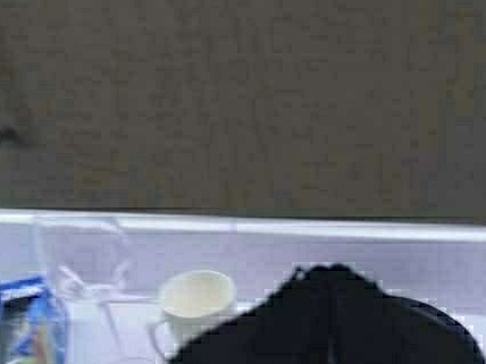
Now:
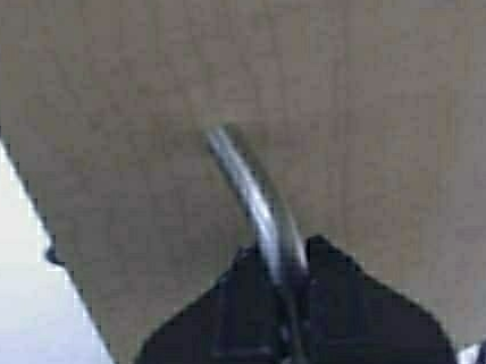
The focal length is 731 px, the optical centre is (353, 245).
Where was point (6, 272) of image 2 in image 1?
out of view
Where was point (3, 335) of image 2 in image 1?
out of view
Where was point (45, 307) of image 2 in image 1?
out of view
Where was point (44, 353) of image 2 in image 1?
out of view
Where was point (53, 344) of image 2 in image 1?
out of view
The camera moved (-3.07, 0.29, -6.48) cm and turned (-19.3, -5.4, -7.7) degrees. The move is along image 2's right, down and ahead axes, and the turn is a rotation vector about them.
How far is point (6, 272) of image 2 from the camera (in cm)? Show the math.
In image 1: out of view, so can't triangulate
Depth by eye ≈ 65.1 cm
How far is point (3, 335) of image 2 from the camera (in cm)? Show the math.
In image 1: out of view, so can't triangulate
Depth by eye ≈ 61.2 cm
